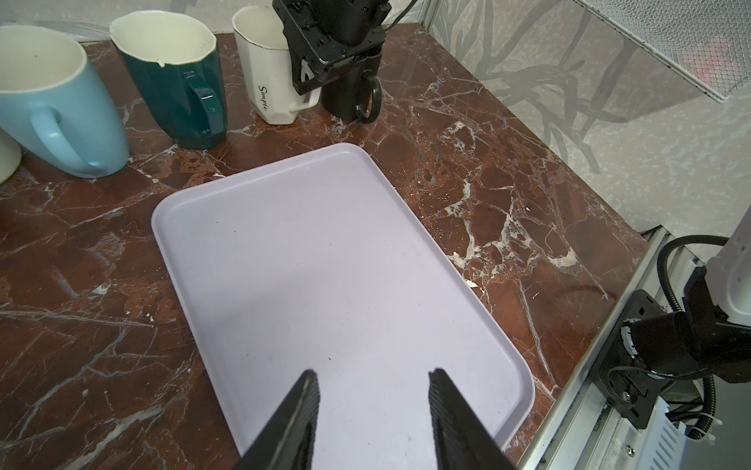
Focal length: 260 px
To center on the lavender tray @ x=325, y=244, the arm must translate left.
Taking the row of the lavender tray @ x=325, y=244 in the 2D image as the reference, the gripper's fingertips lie below it.
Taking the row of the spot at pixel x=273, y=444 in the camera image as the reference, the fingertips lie above it.
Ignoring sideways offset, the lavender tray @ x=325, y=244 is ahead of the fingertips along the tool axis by 8 inches.
